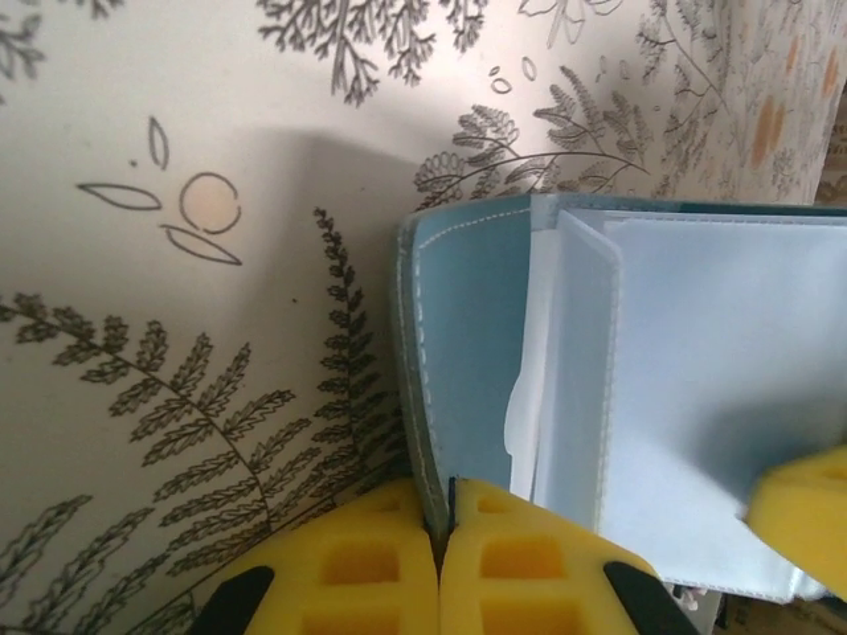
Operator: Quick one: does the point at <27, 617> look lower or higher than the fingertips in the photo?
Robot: Lower.
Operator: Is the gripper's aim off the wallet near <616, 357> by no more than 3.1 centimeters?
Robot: No.
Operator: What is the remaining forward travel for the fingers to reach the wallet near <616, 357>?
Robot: About 3.2 centimeters.
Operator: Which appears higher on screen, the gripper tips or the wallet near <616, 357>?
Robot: The wallet near <616, 357>.
